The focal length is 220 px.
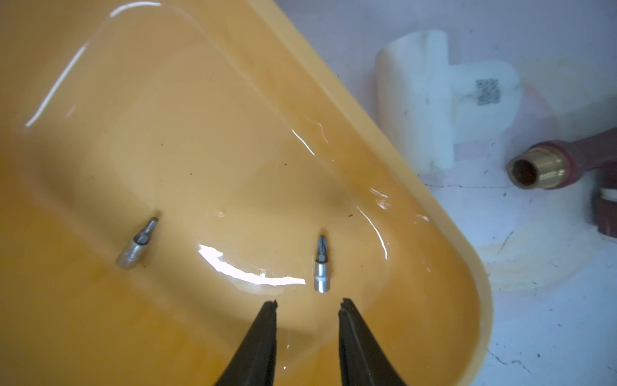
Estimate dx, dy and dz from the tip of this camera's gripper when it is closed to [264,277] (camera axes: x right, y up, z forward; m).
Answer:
(-0.028, -0.005, 0.050)

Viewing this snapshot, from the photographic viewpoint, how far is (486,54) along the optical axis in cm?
13.1

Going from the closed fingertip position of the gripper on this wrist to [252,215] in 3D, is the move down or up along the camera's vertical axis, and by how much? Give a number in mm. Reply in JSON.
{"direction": "up", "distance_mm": 34}

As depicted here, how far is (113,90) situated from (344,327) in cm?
16.3

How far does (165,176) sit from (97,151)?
0.129ft

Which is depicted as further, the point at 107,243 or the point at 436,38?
the point at 107,243

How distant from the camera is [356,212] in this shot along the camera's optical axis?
141 mm

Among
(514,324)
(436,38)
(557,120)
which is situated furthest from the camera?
(514,324)

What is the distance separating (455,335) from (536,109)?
142 millimetres

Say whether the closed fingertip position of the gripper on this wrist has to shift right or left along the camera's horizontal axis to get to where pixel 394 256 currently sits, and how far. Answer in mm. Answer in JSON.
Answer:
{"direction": "right", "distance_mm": 58}

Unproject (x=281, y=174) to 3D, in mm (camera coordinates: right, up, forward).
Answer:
(-15, 8, 134)

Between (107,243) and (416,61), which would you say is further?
(107,243)

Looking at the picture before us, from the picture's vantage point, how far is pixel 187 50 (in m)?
0.12

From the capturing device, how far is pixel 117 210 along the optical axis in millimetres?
132

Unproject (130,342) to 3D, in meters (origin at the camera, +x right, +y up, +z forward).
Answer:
(-0.092, -0.075, 0.113)

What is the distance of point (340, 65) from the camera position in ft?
0.42

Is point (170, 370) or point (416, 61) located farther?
point (170, 370)

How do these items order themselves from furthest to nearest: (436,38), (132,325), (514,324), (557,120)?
(514,324)
(557,120)
(132,325)
(436,38)

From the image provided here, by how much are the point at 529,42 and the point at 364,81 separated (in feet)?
0.34

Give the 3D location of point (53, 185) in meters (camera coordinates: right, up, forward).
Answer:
(-0.147, 0.002, 0.126)

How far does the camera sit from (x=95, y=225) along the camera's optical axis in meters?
0.13

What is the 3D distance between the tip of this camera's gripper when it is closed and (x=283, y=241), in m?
0.05

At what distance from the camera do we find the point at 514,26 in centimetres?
13.0

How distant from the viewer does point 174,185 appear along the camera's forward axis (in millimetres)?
131

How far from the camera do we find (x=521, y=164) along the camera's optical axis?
0.13 meters

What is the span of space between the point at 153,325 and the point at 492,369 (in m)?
0.25

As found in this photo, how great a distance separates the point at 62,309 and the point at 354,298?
0.514 ft
